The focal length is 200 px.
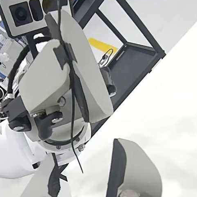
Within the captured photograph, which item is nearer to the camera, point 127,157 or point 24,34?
point 127,157

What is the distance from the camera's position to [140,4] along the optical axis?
7.377ft

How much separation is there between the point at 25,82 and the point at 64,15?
41mm

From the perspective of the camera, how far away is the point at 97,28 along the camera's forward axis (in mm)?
2801

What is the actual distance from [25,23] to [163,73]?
1.204 feet

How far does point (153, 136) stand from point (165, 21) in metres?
1.57

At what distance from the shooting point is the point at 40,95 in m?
0.11

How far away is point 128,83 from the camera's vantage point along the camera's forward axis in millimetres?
910

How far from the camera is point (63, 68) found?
0.10 metres

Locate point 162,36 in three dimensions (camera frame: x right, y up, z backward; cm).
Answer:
(48.3, 46.5, -164.0)

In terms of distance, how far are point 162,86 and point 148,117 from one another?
0.08 meters

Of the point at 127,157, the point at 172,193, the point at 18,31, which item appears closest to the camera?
the point at 127,157

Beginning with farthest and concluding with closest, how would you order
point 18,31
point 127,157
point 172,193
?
1. point 172,193
2. point 18,31
3. point 127,157

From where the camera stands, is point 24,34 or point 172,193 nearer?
point 24,34

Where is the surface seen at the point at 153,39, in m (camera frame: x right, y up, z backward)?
(0.232, 0.246, -0.918)

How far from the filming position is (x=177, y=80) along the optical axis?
0.44 meters

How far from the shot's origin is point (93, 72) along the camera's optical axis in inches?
4.16

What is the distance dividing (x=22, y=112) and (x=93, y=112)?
0.05 metres

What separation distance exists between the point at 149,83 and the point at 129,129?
127mm

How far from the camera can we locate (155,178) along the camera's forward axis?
0.279 ft

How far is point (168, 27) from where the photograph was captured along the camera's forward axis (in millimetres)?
1641

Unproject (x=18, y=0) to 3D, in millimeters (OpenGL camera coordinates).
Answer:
(-69, 82, -180)

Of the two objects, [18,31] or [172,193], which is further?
[172,193]
